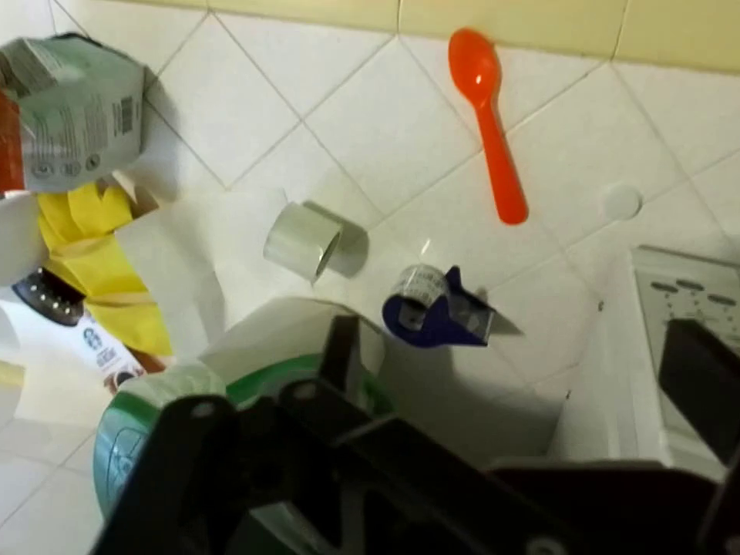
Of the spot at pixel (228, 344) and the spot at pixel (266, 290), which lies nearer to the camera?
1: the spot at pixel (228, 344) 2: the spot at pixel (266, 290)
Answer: 1
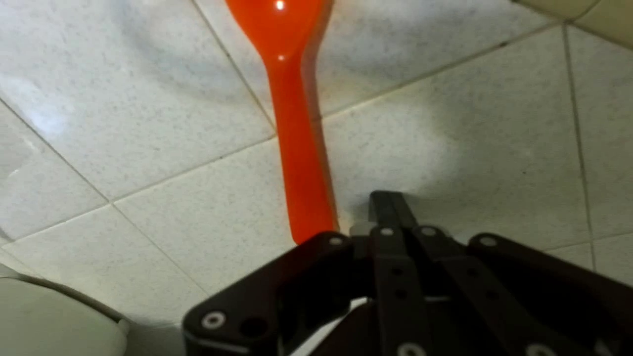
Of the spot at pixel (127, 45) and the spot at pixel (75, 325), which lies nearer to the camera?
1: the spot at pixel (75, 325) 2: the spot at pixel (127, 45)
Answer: 2
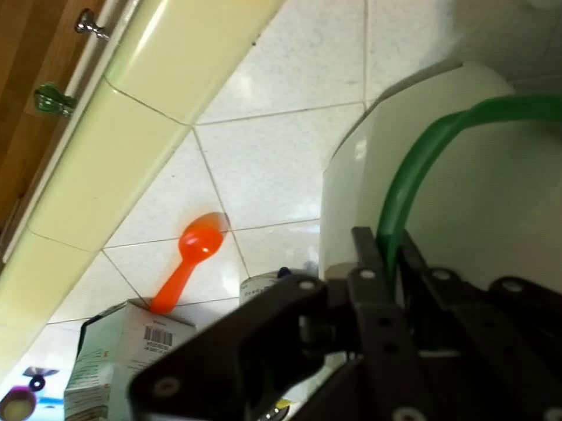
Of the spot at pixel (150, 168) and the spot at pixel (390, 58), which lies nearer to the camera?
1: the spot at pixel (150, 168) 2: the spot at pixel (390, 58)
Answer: 2
